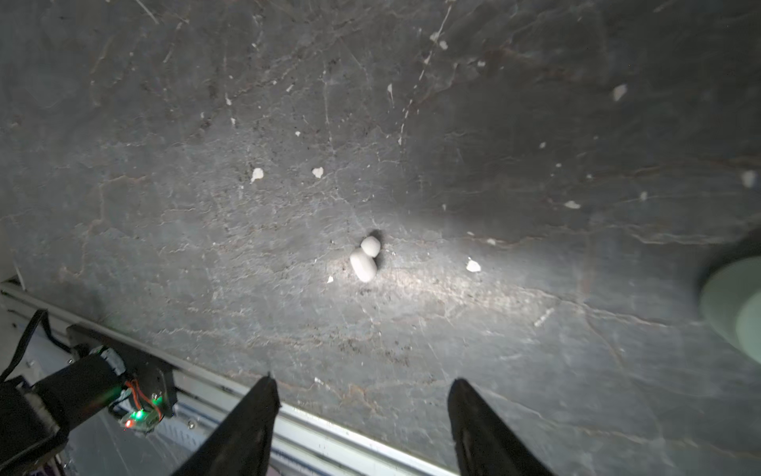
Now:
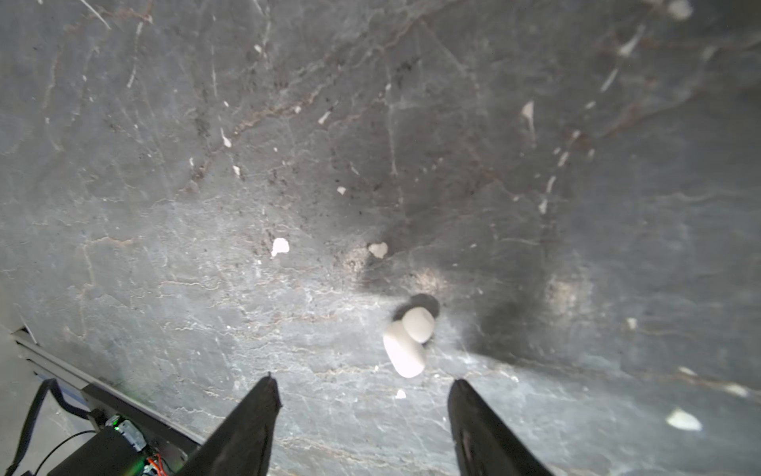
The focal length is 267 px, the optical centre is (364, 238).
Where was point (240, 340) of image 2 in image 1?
[222, 253]
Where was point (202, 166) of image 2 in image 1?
[209, 118]
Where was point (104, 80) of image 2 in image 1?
[146, 56]
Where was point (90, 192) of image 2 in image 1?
[117, 139]
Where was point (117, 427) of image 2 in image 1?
[100, 354]
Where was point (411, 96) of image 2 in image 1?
[336, 78]
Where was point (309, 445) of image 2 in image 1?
[267, 341]
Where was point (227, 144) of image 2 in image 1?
[229, 103]
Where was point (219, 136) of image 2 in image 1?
[224, 98]
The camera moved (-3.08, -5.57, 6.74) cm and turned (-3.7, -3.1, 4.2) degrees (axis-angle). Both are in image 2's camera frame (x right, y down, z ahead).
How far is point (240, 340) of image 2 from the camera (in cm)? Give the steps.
Match in image 1: (222, 253)
Lens distortion: small
Corrected for the turn = (222, 253) rotated by (3.7, 3.1, -4.2) degrees = (241, 245)
Disparity in y = 245 − 340 = -95 px
Pixels from centre = 245 − 238 = 7 px
Depth = (focal length × move down − pixels from centre × move ahead) / disparity = (267 × (-5.57) − 7 × 6.74) / (-95) = (-1487.19 − 47.18) / (-95) = -1534.37 / (-95) = 16.2 cm
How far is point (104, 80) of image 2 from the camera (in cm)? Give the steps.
Match in image 1: (146, 56)
Lens distortion: small, but non-square pixels can throw off triangulation
Depth ≈ 14.2 cm
